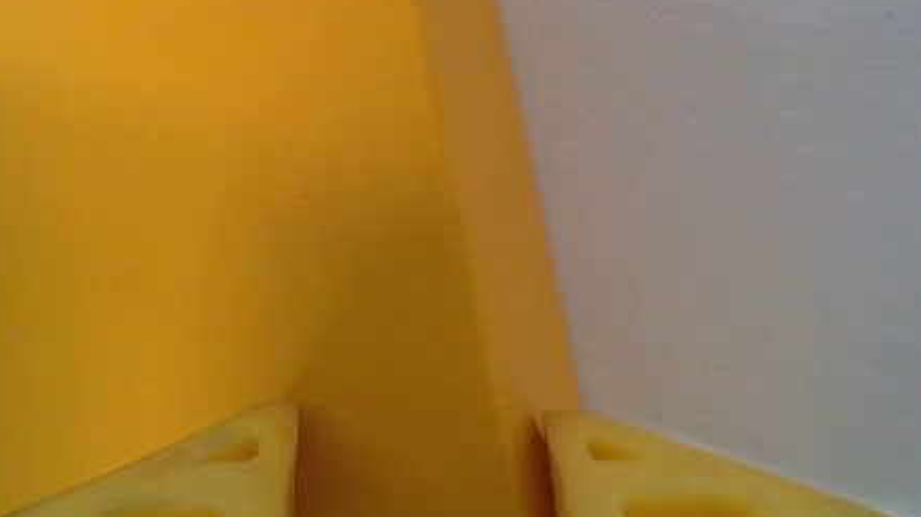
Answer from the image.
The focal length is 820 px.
Centering the tool tip on the paper box at (116, 120) calls for a sideways translation of 3.8 centimeters left.
In the pointing direction, the distance still to close between the jaws and the paper box at (116, 120) is 2.4 centimeters.
